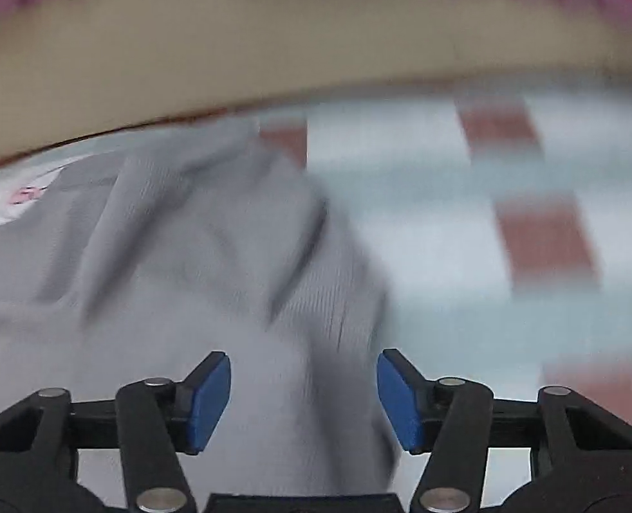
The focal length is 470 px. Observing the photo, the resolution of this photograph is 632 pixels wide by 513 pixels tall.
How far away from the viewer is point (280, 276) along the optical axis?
1.110 ft

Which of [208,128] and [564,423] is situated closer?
[564,423]

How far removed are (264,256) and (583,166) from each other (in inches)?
11.11

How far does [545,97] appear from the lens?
1.409 feet

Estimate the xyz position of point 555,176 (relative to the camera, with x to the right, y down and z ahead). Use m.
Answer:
(0.201, -0.067, 0.363)

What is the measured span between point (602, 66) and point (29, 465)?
574mm

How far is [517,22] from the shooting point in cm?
40.0

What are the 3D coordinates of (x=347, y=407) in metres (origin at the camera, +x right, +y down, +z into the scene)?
(0.019, 0.088, 0.270)

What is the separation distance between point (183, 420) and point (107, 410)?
16 mm

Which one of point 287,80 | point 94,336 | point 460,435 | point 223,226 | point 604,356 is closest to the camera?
point 460,435

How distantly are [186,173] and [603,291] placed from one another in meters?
0.361

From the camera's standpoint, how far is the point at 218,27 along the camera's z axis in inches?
15.98

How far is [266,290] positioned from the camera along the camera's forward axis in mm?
331

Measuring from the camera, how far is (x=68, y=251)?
385mm

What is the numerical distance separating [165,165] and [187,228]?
0.310ft

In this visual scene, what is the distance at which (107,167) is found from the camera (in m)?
0.452

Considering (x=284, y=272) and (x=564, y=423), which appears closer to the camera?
(x=564, y=423)

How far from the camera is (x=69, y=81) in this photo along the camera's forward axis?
43.7cm

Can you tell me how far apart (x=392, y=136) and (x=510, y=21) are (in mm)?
172

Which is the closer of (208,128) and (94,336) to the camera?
(94,336)

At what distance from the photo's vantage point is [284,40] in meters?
0.420

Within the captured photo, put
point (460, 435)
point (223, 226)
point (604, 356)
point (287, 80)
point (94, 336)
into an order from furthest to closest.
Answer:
point (287, 80)
point (223, 226)
point (94, 336)
point (604, 356)
point (460, 435)

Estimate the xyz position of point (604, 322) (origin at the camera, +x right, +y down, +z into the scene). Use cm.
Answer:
(19.3, 4.4, 27.7)
